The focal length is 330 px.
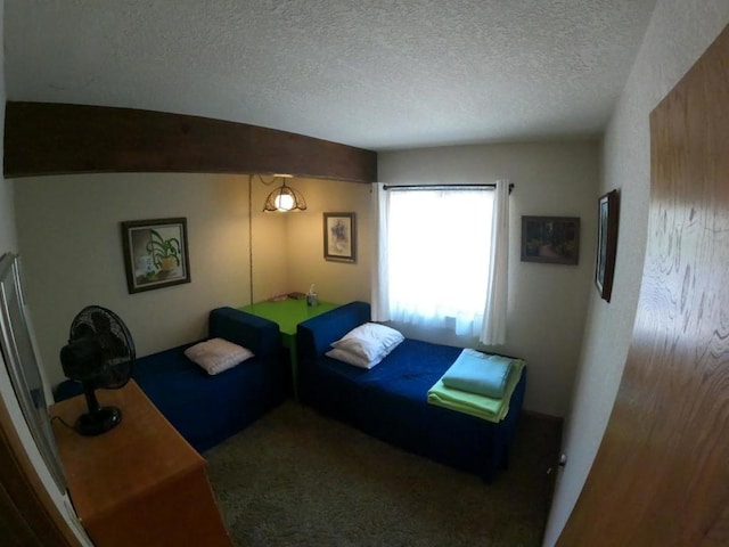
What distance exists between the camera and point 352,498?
215 centimetres

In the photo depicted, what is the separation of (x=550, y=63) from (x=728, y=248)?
0.99 meters

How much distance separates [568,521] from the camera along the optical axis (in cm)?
91

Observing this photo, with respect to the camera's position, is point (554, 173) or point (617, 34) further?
point (554, 173)

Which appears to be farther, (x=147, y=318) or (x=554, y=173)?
(x=147, y=318)

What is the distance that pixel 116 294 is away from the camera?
2.82 m

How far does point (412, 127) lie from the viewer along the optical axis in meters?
2.09

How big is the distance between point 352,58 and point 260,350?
2522mm

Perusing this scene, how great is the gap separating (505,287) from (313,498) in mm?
2094

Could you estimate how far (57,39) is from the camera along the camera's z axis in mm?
862

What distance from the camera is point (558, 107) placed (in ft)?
5.40

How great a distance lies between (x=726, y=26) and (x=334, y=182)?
11.1 feet

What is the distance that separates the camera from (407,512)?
2047 millimetres

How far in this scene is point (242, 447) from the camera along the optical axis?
262cm

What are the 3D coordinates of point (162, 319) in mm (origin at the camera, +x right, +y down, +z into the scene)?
(-1899, 433, 3111)

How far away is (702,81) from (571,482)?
5.25ft

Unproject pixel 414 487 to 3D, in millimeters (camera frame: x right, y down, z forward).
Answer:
(332, 1430, 2217)

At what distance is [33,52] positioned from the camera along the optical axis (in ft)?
3.03

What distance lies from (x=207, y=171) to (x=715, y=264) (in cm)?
192

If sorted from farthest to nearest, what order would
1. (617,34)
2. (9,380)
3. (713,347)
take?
1. (617,34)
2. (9,380)
3. (713,347)

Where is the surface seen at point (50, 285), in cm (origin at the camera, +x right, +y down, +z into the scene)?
(-235, 9, 248)

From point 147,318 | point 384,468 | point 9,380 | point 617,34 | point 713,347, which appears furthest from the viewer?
point 147,318

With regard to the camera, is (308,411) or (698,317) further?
(308,411)
